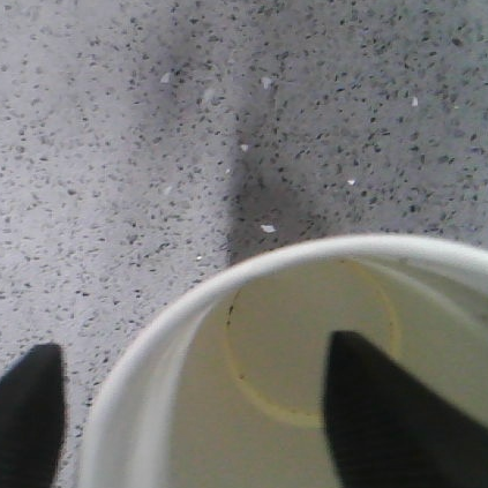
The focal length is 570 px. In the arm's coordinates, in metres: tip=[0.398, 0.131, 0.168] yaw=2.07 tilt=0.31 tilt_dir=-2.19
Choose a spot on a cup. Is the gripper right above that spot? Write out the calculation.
Cup: pixel (203, 441)
Where the gripper would land: (214, 315)
Offset right in the picture: about -0.002 m
Offset up in the picture: about -0.033 m
Picture right, in the arm's axes = (cos(yaw), sin(yaw)) = (cos(2.07), sin(2.07)) = (-0.479, 0.878)
Picture up, in the arm's axes = (-sin(yaw), cos(yaw)) = (-0.878, -0.479)
Move = offset right * picture right + offset up * picture up = -0.002 * (-0.479, 0.878) + (-0.033) * (-0.878, -0.479) = (0.030, 0.014) m
Target = tip + move = (0.398, 0.131) + (0.030, 0.014) = (0.428, 0.145) m
Distance to move = sqrt(0.030^2 + 0.014^2) = 0.033 m
Lined up (within 0.02 m)? 0.033 >= 0.02, so no
